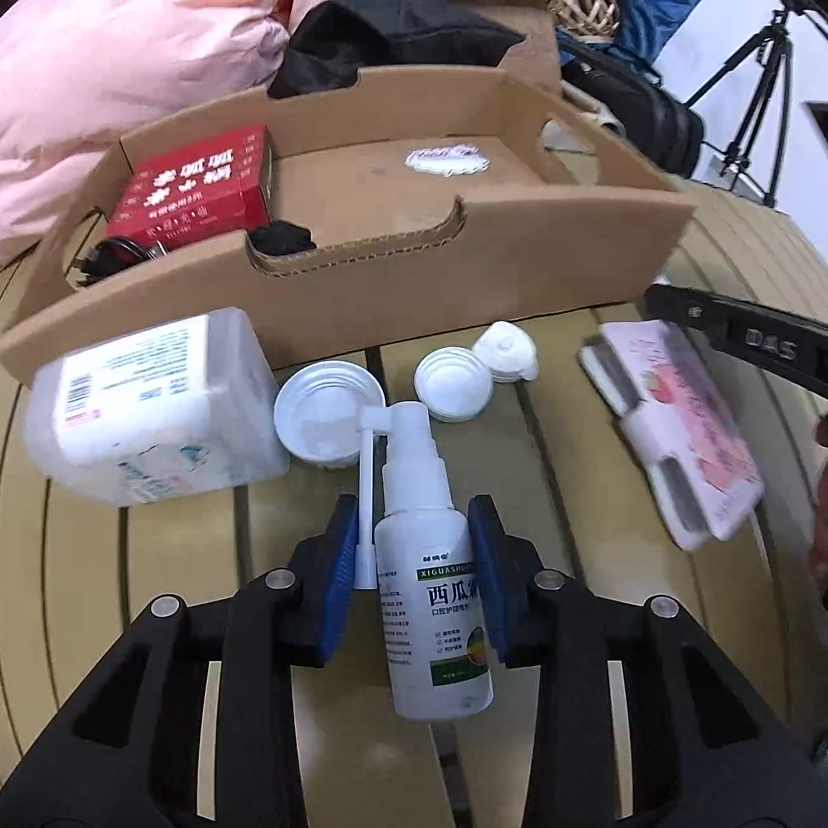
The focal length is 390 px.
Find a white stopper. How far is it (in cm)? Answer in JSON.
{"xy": [505, 352], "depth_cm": 15.8}
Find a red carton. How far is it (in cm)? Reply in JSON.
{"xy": [193, 185], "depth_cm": 18.3}
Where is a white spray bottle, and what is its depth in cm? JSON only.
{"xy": [432, 592], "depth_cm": 9.3}
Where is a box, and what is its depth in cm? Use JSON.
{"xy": [353, 286], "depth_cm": 13.1}
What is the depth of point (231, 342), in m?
0.094
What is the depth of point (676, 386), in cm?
14.4
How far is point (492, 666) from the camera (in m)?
0.110
